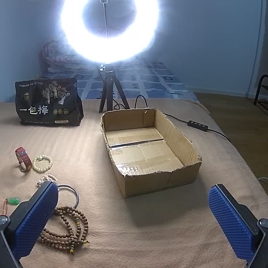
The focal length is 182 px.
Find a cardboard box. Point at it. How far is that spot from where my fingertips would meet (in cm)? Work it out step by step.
Where the fingertips would meet: pixel (133, 179), depth: about 12.9 cm
Cardboard box: pixel (185, 142), depth: about 40.8 cm
Forward = object depth - fingertip depth = 40.8 - 12.9 = 27.9 cm
Right of the fingertips: about 12.3 cm
Down from the fingertips: about -0.6 cm
Total distance = sqrt(forward^2 + right^2 + down^2) = sqrt(27.9^2 + 12.3^2 + (-0.6)^2) = 30.5 cm
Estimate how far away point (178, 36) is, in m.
1.608
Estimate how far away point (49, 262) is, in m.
0.207
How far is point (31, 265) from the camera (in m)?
0.195
